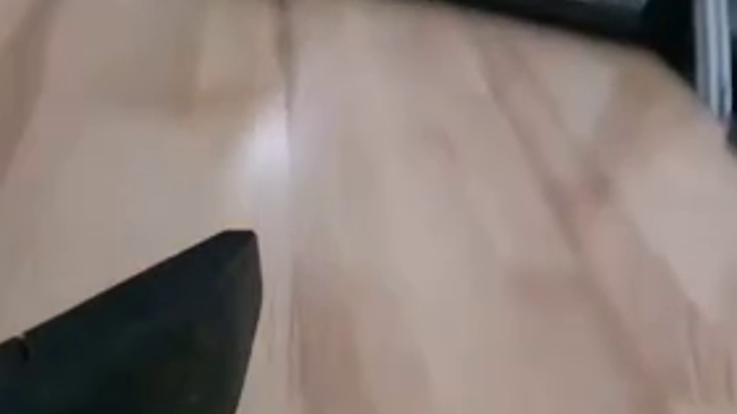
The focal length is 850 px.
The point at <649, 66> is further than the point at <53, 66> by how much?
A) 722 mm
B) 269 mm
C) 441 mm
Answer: B)
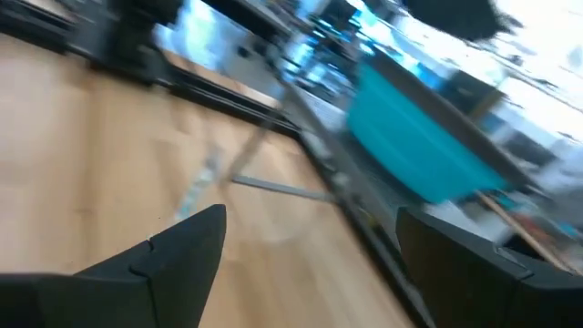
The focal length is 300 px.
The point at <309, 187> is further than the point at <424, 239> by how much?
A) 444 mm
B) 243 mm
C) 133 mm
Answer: A)
